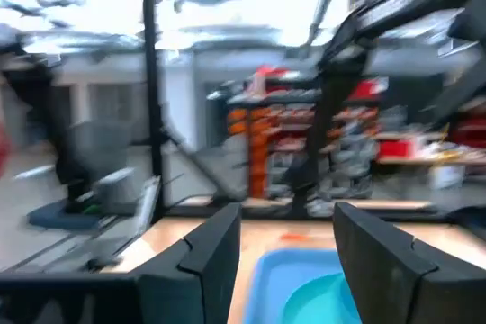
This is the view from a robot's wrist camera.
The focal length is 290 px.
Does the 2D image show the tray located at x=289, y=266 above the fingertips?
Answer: No
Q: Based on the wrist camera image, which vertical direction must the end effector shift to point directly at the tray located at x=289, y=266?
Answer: Down
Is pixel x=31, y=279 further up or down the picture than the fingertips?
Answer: Down
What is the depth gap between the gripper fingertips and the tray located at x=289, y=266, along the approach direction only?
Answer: 32.0 centimeters
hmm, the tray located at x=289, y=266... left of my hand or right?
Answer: Right
